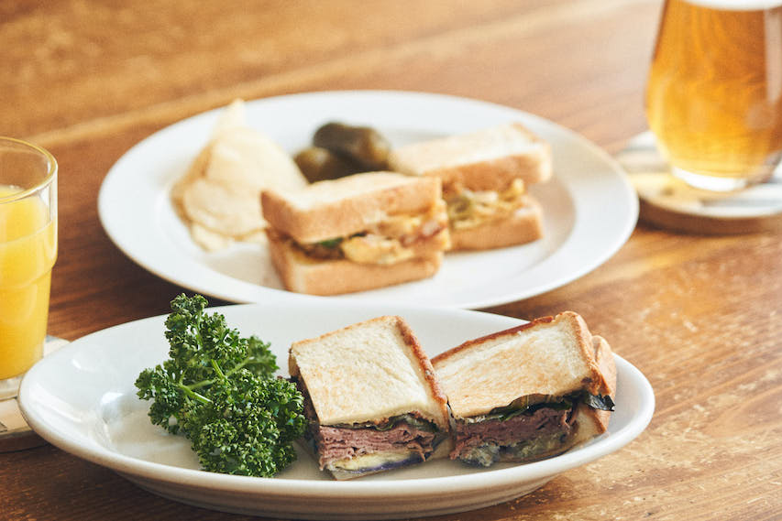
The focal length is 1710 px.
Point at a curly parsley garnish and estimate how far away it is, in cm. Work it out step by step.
Position in the image: (223, 395)
Edges: (164, 322), (281, 467)
Apparent size = sqrt((281 - 164)^2 + (467 - 322)^2) = 186 px
Real size: about 6.7 cm
Distance = focal length * real size / apparent size = 1710 * 6.7 / 186 = 61.6 cm
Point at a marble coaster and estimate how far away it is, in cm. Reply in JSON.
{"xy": [719, 207], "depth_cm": 81.3}
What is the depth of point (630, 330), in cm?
73.0
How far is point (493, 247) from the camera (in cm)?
82.5
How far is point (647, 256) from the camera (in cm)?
79.0
